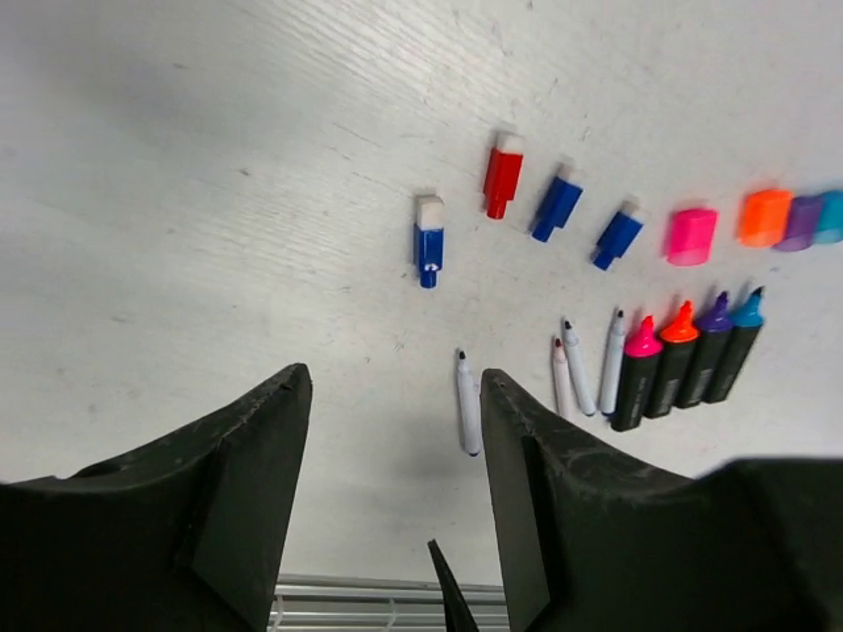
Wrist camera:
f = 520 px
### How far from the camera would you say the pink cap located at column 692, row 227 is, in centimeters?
30.1

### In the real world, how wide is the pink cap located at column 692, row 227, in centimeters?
2.5

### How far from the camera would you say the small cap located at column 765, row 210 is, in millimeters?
312

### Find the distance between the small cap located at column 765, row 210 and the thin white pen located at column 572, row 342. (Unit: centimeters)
14.1

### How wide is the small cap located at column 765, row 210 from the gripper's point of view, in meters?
0.026

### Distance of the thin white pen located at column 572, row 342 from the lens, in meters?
0.330

